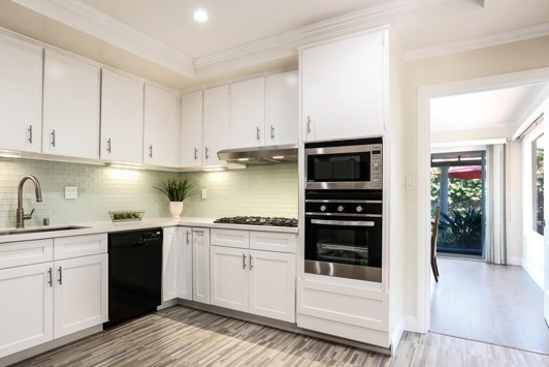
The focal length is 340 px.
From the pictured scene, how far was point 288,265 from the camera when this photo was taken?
2.94 metres

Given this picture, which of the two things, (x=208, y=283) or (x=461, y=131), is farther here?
(x=461, y=131)

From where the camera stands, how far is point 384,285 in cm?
254

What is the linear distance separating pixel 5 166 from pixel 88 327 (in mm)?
1488

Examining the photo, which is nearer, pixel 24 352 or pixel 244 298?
pixel 24 352

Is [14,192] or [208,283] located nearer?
[14,192]

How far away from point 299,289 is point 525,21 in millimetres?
2653

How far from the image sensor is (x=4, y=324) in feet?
7.02

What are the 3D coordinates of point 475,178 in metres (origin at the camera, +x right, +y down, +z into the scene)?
(4.21, -0.10, 7.43)

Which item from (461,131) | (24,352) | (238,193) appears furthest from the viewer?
(461,131)

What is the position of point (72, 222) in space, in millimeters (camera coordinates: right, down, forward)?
(-1952, 379, 3123)

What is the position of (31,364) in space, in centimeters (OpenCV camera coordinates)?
(-173, 128, 224)

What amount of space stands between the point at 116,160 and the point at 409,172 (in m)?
2.77

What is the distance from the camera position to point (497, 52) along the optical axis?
289cm

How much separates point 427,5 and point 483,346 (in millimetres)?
2661

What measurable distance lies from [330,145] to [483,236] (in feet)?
19.5

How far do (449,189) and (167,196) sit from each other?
619 cm

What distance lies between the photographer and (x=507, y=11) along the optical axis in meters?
2.50

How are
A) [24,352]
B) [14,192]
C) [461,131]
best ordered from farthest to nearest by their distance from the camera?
[461,131]
[14,192]
[24,352]

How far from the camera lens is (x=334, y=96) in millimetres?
2780

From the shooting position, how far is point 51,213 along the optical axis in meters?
2.93

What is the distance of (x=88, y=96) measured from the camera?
2979 millimetres

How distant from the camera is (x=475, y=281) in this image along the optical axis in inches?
200
